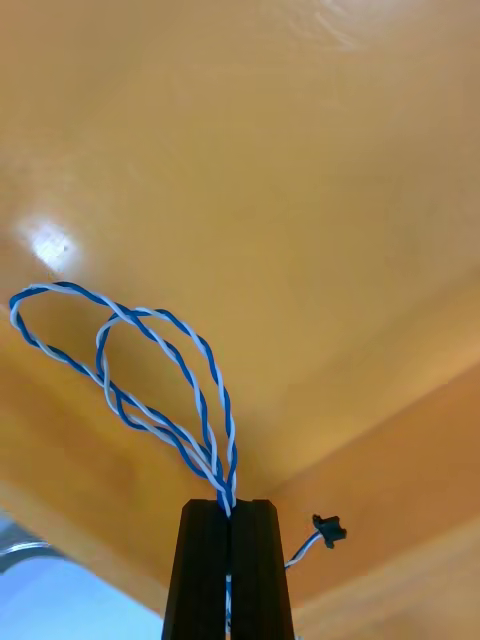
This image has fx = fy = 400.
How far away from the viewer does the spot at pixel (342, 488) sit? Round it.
Roughly 8 in.
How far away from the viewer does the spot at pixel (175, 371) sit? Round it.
Roughly 8 in.
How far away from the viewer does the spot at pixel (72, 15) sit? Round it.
Roughly 5 in.
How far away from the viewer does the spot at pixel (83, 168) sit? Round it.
Roughly 6 in.
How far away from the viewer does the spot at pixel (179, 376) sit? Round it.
Roughly 8 in.
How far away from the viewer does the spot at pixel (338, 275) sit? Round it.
Roughly 7 in.
